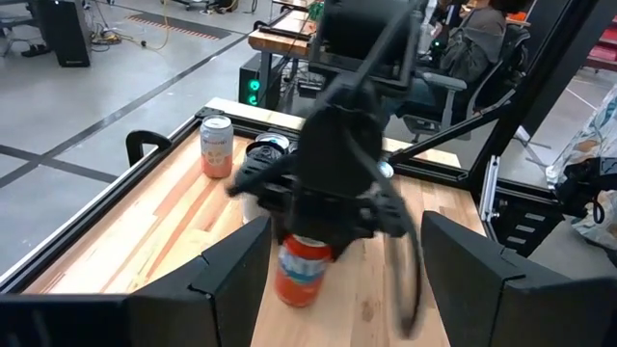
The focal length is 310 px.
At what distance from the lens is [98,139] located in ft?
7.294

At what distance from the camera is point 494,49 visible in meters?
1.843

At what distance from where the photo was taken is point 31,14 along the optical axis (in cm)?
321.3

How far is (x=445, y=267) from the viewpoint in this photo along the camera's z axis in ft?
0.285

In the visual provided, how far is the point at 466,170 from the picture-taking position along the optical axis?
82.8 cm

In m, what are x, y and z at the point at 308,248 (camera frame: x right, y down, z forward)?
(-0.002, 0.081, 0.351)

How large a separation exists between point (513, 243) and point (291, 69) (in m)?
2.460

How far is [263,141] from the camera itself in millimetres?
453

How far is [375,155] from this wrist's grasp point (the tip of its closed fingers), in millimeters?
109

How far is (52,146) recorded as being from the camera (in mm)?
2066

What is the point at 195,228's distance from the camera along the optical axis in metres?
0.555

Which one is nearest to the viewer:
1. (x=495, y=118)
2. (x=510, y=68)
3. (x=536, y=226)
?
(x=495, y=118)

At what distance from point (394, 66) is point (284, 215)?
18.5 centimetres

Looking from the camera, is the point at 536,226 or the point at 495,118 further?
the point at 536,226

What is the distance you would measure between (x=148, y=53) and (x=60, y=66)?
91.7cm

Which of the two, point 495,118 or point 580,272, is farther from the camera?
point 580,272

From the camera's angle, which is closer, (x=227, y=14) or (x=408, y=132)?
(x=408, y=132)

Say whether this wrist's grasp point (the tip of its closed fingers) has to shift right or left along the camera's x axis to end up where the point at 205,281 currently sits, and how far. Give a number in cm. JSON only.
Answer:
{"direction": "left", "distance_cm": 3.1}

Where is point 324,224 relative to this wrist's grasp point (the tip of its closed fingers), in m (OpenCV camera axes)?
(0.002, 0.021, 0.155)

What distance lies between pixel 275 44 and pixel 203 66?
223.4 centimetres

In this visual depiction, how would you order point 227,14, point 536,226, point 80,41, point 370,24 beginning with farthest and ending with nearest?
1. point 227,14
2. point 80,41
3. point 536,226
4. point 370,24

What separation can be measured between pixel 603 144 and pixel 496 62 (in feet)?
3.487

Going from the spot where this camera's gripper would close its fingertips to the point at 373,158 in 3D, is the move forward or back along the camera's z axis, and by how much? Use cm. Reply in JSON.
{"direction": "forward", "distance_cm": 10.0}

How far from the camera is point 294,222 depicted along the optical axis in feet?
0.882

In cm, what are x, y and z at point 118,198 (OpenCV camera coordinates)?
(-35.7, 4.1, 57.6)

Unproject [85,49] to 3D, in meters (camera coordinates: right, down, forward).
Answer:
(-2.281, -1.282, 3.131)

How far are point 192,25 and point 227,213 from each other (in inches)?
206.67
